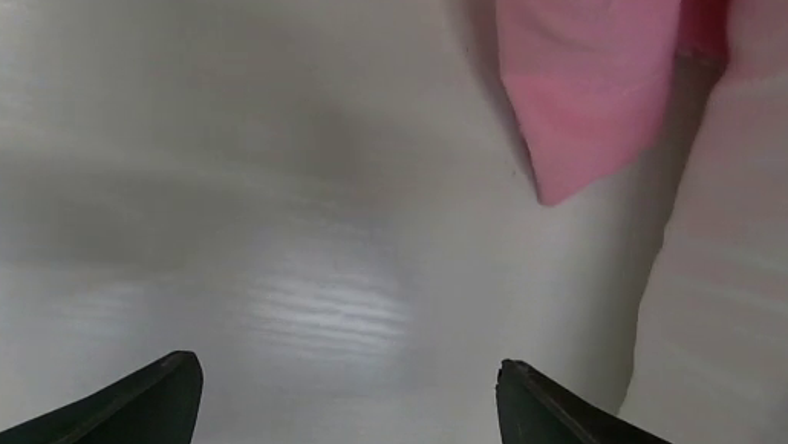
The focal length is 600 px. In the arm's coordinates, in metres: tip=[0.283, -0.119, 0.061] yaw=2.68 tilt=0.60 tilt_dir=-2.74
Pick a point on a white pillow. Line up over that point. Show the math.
White pillow: pixel (747, 339)
Where the gripper would land: (290, 294)
Gap right in the image ≈ 0.116 m
Gap up in the image ≈ -0.004 m
Image right, in the arm's axes = (cos(yaw), sin(yaw)) = (cos(2.68), sin(2.68)) = (-0.895, 0.445)
Image up, in the arm's axes = (-sin(yaw), cos(yaw)) = (-0.445, -0.895)
Move = gap right × image right + gap up × image up = 0.116 × (-0.895, 0.445) + (-0.004) × (-0.445, -0.895) = (-0.102, 0.055) m
Target = tip + move = (0.283, -0.119) + (-0.102, 0.055) = (0.181, -0.064) m
Length of the move = √((-0.102)² + 0.055²) = 0.116 m
Lined up before the move (within 0.02 m)? 0.116 ≥ 0.02, so no
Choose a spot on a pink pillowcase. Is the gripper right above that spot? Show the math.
Pink pillowcase: pixel (591, 5)
Where the gripper would land: (290, 294)
Gap right in the image ≈ 0.069 m
Gap up in the image ≈ 0.083 m
Image right, in the arm's axes = (cos(yaw), sin(yaw)) = (cos(2.68), sin(2.68)) = (-0.895, 0.445)
Image up, in the arm's axes = (-sin(yaw), cos(yaw)) = (-0.445, -0.895)
Move = gap right × image right + gap up × image up = 0.069 × (-0.895, 0.445) + 0.083 × (-0.445, -0.895) = (-0.099, -0.044) m
Target = tip + move = (0.283, -0.119) + (-0.099, -0.044) = (0.184, -0.163) m
Length of the move = √((-0.099)² + (-0.044)²) = 0.108 m
Lined up (within 0.02 m)? 0.108 ≥ 0.02, so no
